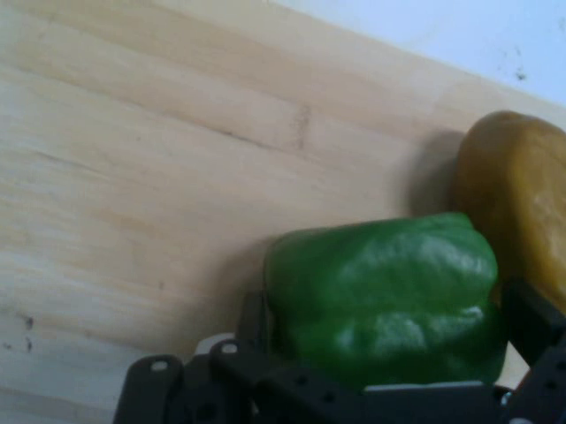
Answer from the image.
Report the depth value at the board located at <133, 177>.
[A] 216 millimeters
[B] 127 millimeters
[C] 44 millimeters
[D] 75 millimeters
A
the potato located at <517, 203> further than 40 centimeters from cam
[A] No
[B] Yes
A
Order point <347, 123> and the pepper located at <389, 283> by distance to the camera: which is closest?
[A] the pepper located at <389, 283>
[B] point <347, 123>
A
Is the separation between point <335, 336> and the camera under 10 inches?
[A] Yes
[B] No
A
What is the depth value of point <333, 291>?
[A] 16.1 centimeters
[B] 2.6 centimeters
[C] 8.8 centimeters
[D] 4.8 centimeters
A
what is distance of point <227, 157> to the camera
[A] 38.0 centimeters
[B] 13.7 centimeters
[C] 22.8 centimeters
C
